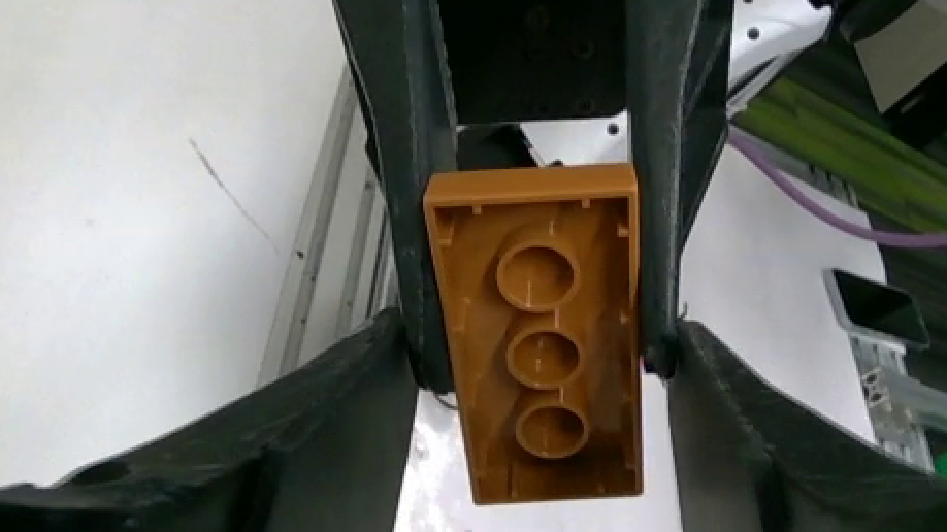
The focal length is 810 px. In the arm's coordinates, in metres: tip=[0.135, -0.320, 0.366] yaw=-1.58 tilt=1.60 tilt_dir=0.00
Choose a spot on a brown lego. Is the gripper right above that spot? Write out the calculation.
Brown lego: at (537, 246)
Spot straight below the gripper: (538, 333)
Error right in the image ~ -0.014 m
Error up in the image ~ -0.003 m
Image right, in the arm's axes = (cos(yaw), sin(yaw)) = (cos(-1.58), sin(-1.58)) = (-0.009, -1.000)
Image up, in the arm's axes = (-sin(yaw), cos(yaw)) = (1.000, -0.009)
Move = error right * image right + error up * image up = -0.014 * (-0.009, -1.000) + (-0.003) * (1.000, -0.009) = (-0.003, 0.014) m
Target = tip + move = (0.135, -0.320) + (-0.003, 0.014) = (0.132, -0.306) m
Distance to move = sqrt((-0.003)**2 + 0.014**2) = 0.014 m
Lined up (within 0.02 m)? 0.014 < 0.02, so yes
